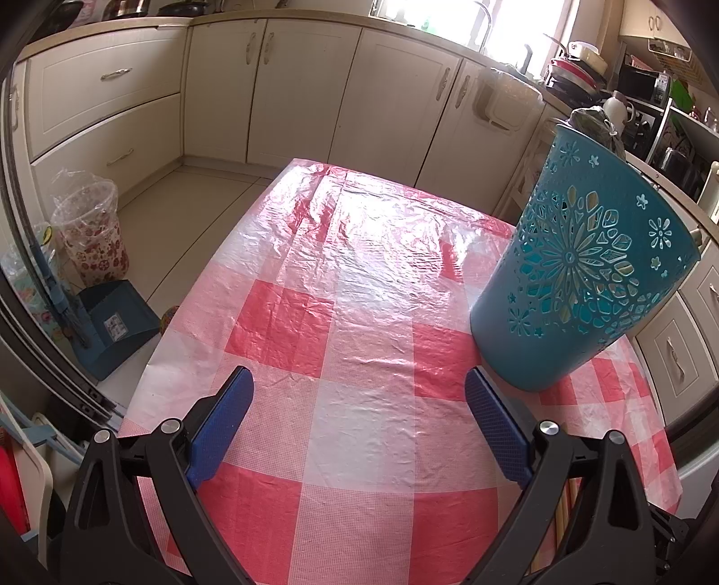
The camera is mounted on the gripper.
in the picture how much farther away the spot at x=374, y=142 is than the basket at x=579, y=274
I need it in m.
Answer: About 0.847 m
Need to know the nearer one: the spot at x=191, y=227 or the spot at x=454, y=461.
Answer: The spot at x=454, y=461
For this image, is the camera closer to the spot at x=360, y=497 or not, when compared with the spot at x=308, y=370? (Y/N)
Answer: Y
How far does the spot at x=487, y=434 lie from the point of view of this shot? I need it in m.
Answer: About 0.085 m
